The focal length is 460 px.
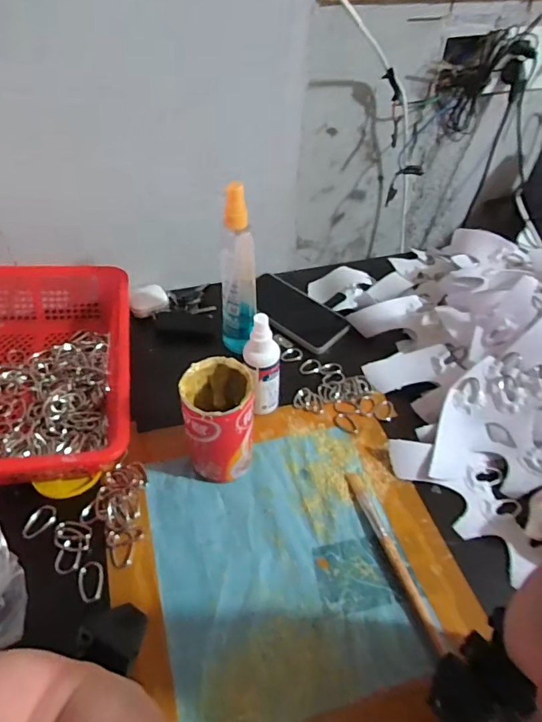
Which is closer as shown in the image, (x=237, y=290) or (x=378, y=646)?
(x=378, y=646)

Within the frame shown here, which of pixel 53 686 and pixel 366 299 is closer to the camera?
pixel 53 686

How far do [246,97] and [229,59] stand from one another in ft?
0.142

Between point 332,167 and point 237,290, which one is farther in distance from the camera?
point 332,167

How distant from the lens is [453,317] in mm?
542

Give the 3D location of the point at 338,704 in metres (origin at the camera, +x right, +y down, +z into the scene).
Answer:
(0.051, 0.259, 0.348)

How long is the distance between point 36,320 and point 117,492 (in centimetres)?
27.8

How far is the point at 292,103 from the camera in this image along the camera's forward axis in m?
0.544

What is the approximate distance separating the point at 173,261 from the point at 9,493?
354 mm

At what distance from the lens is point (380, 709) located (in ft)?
1.132

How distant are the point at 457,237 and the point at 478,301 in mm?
163

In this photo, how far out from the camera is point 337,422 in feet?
1.718

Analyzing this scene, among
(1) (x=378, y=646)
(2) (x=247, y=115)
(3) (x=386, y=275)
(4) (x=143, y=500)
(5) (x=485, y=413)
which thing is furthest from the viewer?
(3) (x=386, y=275)

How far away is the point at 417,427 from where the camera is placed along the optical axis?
0.510 metres

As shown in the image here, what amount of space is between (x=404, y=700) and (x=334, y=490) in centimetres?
17.5

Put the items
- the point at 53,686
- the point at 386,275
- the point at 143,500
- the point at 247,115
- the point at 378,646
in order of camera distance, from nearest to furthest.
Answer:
the point at 53,686
the point at 378,646
the point at 143,500
the point at 247,115
the point at 386,275

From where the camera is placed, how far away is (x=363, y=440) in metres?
0.510

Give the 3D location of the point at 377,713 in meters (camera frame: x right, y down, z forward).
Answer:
(0.079, 0.262, 0.343)

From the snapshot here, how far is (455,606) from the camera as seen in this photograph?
399 mm

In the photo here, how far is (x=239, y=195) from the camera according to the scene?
45.6 centimetres

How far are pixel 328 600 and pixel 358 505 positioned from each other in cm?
9.2

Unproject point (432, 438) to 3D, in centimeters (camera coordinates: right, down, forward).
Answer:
(17.0, 8.2, 48.8)

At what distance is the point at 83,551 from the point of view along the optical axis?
0.418 m
